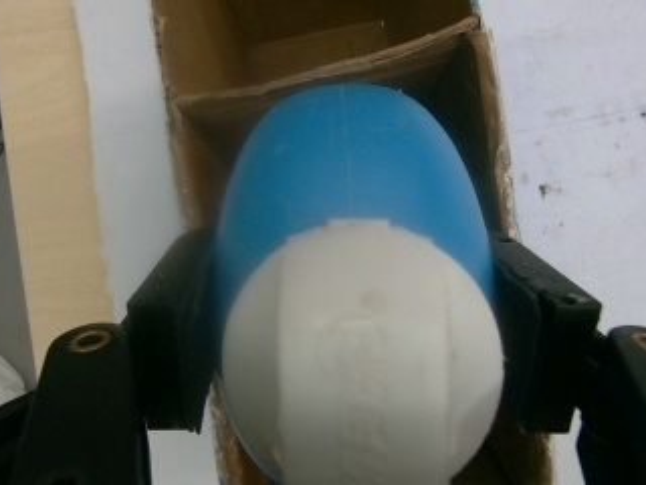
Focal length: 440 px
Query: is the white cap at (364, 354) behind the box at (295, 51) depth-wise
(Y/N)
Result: N
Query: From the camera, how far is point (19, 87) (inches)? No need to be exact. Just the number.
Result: 13
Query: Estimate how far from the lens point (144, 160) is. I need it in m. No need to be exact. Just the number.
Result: 0.31
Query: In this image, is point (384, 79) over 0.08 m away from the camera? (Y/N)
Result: Y
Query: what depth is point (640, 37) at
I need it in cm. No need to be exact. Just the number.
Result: 29
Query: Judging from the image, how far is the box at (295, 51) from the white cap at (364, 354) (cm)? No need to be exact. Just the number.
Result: 28
